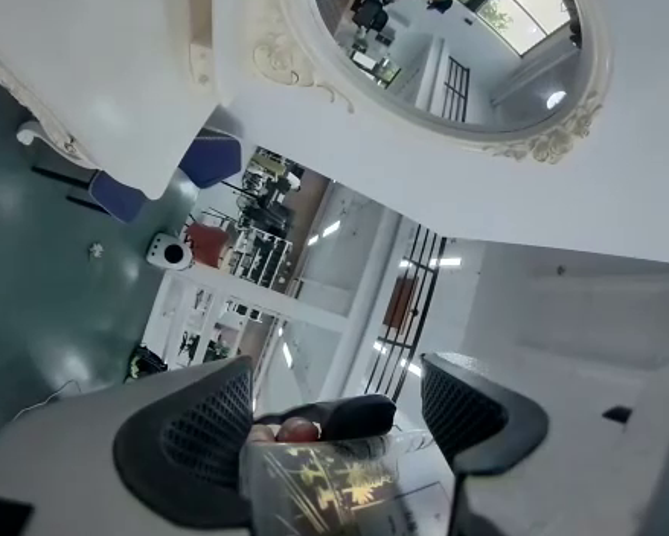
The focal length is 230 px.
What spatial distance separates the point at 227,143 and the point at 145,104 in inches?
20.87

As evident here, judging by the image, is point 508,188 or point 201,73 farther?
point 508,188

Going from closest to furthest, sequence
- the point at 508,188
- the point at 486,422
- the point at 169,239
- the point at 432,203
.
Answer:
the point at 486,422
the point at 508,188
the point at 432,203
the point at 169,239

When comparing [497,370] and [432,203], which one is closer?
[432,203]

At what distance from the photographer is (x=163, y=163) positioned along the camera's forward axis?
475mm

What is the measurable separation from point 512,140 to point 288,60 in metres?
0.55

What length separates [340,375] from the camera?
2.81 m

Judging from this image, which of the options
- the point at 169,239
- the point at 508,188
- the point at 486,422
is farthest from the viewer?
the point at 169,239

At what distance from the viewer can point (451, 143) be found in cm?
49.6

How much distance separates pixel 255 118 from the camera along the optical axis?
2.354ft

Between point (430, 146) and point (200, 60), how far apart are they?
1.969 ft

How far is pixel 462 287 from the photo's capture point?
3.94m

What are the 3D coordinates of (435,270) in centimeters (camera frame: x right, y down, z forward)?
(158.2, 5.1, 345.8)

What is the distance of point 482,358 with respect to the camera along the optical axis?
11.878 feet

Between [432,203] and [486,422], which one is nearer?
[486,422]

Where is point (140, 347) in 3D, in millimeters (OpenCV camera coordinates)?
(-2219, 963, 2157)

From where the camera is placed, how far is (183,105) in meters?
0.42

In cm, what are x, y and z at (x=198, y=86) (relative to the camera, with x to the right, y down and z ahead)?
(-32.4, -42.4, 40.2)

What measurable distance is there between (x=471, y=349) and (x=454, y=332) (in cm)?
44.7

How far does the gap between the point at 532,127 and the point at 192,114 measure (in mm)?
834

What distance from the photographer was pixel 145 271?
6.290 ft

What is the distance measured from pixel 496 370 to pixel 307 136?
15.094ft

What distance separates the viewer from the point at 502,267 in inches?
143.84
